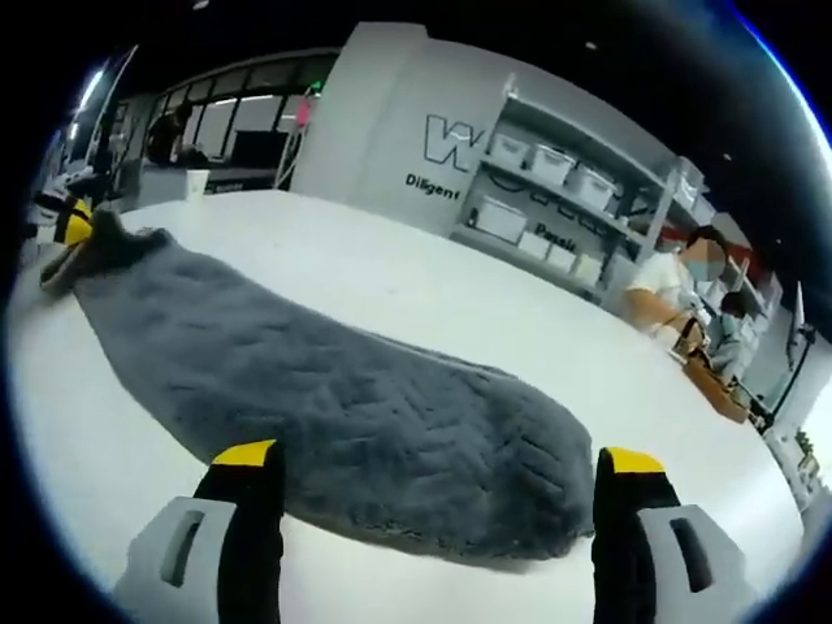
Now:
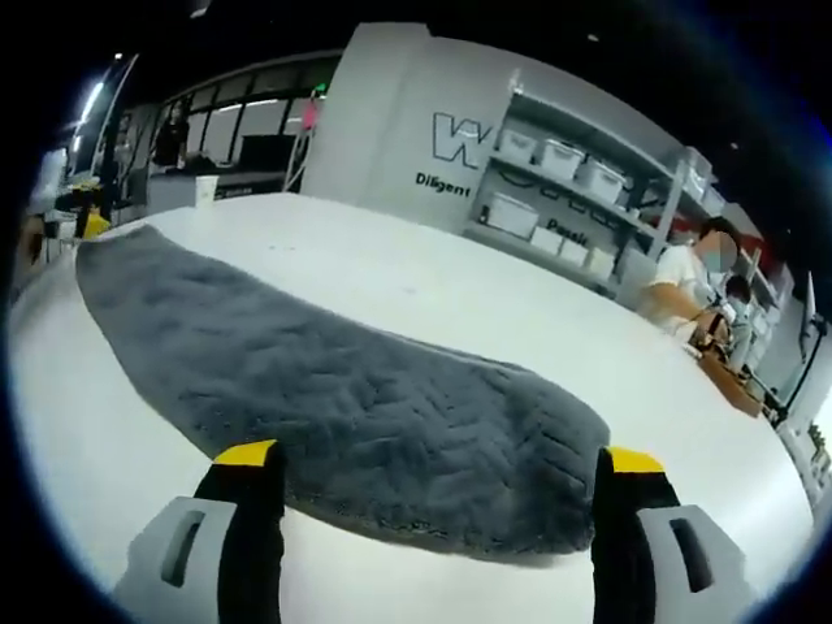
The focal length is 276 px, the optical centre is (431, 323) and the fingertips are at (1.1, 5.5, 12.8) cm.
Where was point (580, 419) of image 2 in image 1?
[560, 424]
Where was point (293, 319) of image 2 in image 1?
[277, 316]
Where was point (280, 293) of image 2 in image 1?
[264, 290]
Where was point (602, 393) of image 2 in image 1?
[585, 398]
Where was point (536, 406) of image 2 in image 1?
[518, 410]
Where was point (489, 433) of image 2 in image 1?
[468, 436]
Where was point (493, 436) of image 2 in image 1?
[472, 439]
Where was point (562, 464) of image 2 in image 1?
[539, 469]
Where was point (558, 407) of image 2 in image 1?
[539, 412]
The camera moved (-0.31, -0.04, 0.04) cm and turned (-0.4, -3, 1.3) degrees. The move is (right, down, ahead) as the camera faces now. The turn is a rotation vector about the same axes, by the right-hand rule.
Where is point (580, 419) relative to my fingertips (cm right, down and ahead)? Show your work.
Same point in image 1: (560, 424)
Lens distortion: too large to triangulate
Estimated depth ≈ 17.0 cm
Right of the camera ≈ 10.8 cm
Down from the camera ≈ 6.9 cm
Offset = (right, down, depth) − fingertips = (10.8, 6.9, 17.0) − (1.1, 5.5, 12.8) = (9.7, 1.4, 4.2) cm
Between the fingers? no
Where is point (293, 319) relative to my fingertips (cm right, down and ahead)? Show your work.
Same point in image 1: (277, 316)
Lens distortion: too large to triangulate
Estimated depth ≈ 20.8 cm
Right of the camera ≈ -11.4 cm
Down from the camera ≈ -0.4 cm
Offset = (right, down, depth) − fingertips = (-11.4, -0.4, 20.8) − (1.1, 5.5, 12.8) = (-12.5, -5.9, 8.0) cm
Between the fingers? no
